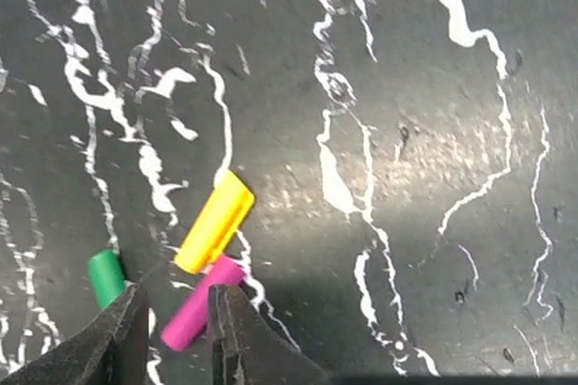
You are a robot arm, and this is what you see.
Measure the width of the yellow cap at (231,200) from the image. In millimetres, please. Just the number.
16
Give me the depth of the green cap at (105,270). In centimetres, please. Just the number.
23.0
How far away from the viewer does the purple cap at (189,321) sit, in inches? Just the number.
8.6
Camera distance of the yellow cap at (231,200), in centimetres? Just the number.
21.7
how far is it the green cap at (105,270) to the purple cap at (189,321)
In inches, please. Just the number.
1.6
